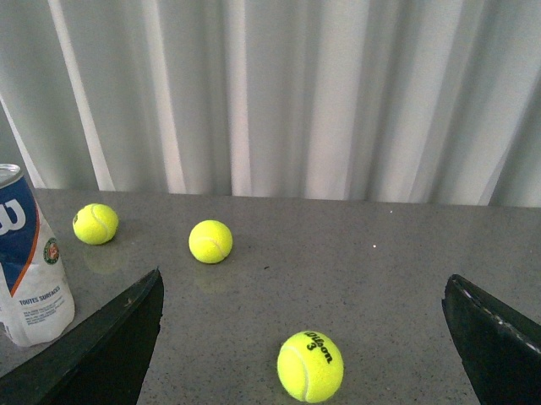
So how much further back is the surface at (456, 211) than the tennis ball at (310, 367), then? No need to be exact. about 38 centimetres
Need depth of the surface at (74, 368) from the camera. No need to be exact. about 6 centimetres
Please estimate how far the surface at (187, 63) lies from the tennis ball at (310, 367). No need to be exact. about 53 centimetres
